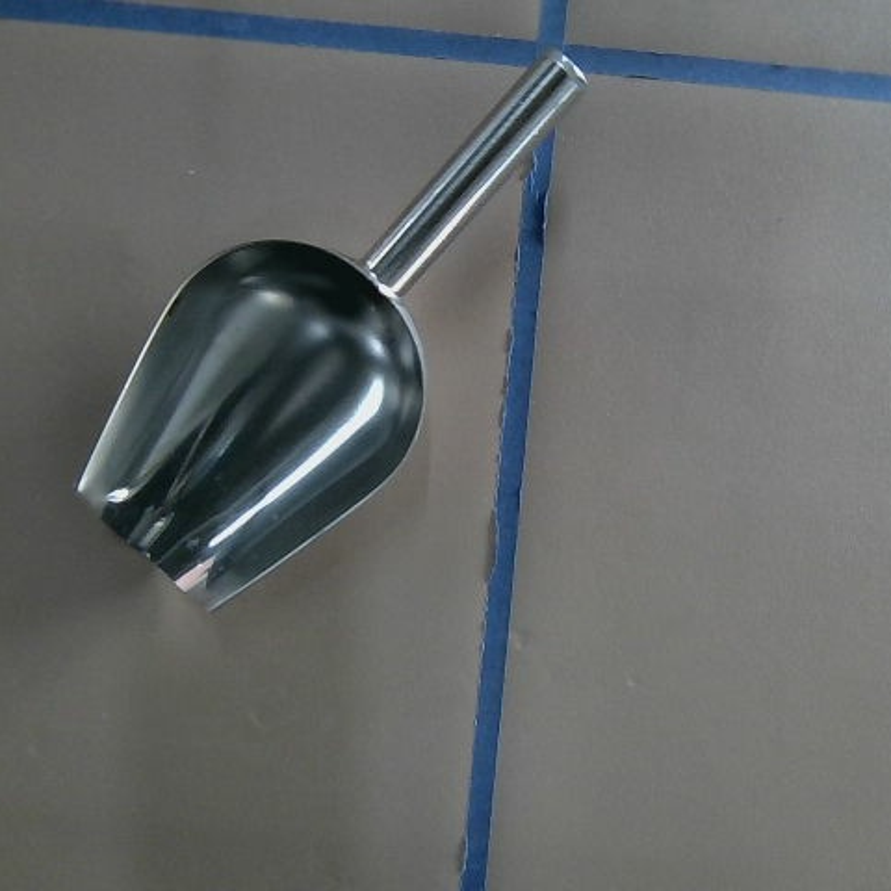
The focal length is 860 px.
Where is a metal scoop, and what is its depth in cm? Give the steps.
Pixel: (262, 429)
Edges: (126, 541), (585, 81)
Span in the image = √((585 − 126)² + (541 − 81)²) = 650 px
True span ≈ 23.3 cm
Depth = focal length × true span ÷ span in the image = 860 × 23.3 ÷ 650 = 30.8 cm
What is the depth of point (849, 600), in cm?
34.8
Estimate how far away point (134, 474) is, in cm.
31.4
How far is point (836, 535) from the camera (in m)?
0.345
